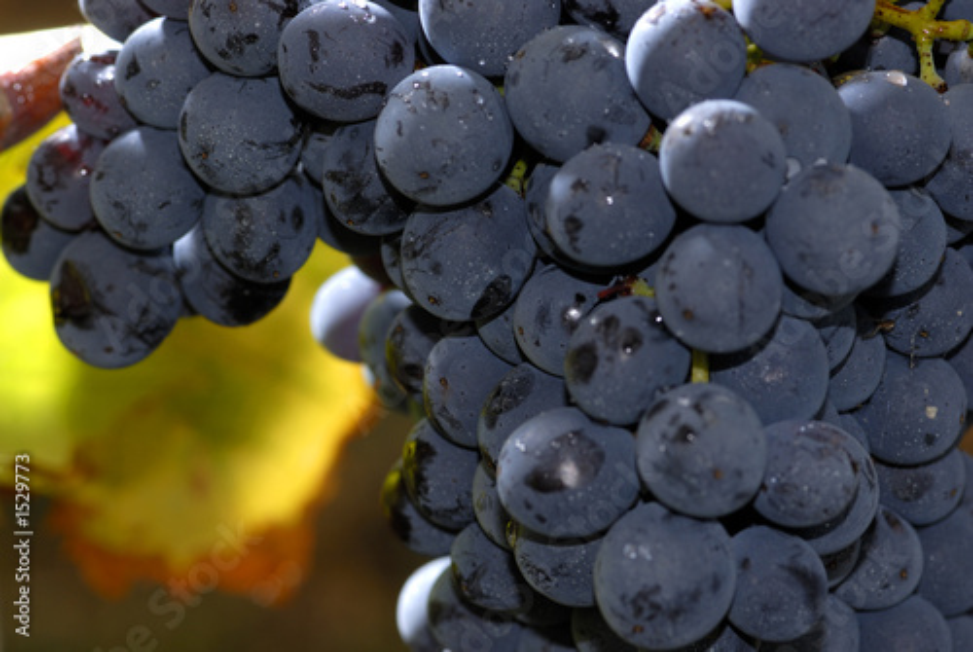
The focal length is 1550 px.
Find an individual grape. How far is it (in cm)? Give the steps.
Pixel: (573, 102)
Endpoints: (514, 59), (645, 133)
Span in the image = sqrt((645 - 514)^2 + (133 - 59)^2) = 150 px
Actual span: about 1.4 cm
Distance = focal length * actual span / span in the image = 1550 * 1.4 / 150 = 14.5 cm
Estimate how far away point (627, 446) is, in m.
0.15
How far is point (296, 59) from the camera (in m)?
0.16
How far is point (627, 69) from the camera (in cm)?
14.9
